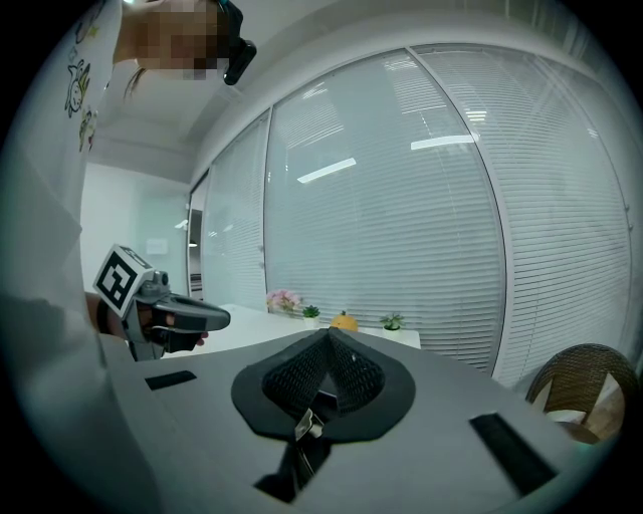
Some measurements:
Query: Tell me the distance from the viewpoint to the point at [242, 338]. Answer in m.
Result: 0.464 meters.
Query: Give an estimate of the distance between the point at [231, 247] and the point at [253, 182]. Answer in m.
Result: 0.491 meters.
Query: How far off is the point at [253, 182] from whoever took this picture? Answer in m.
Result: 0.915 meters.
Query: between the point at [232, 215] and the point at [437, 229] which is further from camera
Result: The point at [232, 215].
Query: Estimate the camera's range to the point at [340, 143]. Answer in m.
Result: 0.597 meters.
Query: Between the point at [403, 183] and the point at [340, 143], what's the distance? Answer in m.
Result: 0.353 meters.
